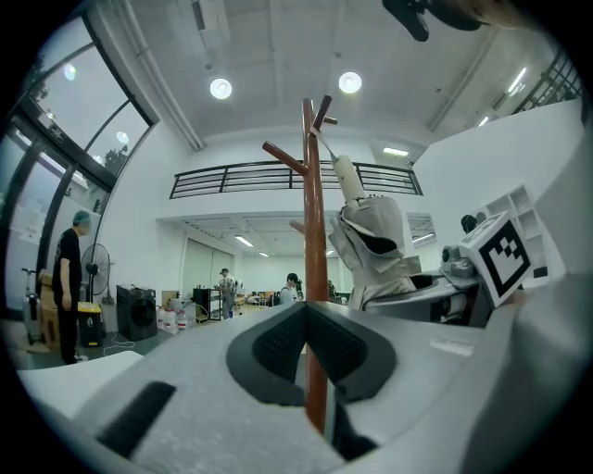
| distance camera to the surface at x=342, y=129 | 2.87 metres. |
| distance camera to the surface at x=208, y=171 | 2.68 metres. |
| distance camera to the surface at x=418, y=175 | 2.64 metres. |
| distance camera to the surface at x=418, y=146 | 2.83 metres. |
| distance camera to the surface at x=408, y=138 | 2.75 metres. |
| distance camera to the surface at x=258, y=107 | 2.57 metres. |
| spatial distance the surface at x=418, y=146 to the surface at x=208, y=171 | 5.51 metres. |
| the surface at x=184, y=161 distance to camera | 2.79 metres. |
